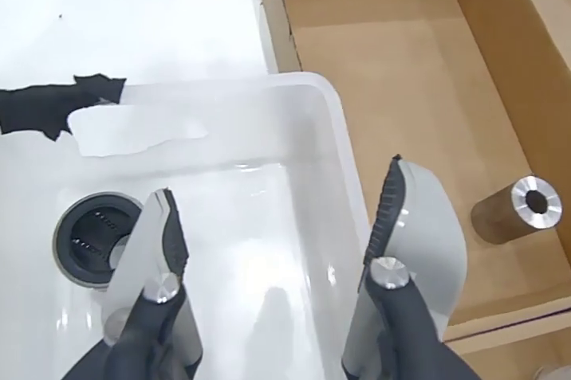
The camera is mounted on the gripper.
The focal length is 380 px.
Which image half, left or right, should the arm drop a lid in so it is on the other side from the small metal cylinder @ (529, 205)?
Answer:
Left
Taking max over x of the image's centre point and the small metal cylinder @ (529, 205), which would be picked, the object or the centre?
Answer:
The object
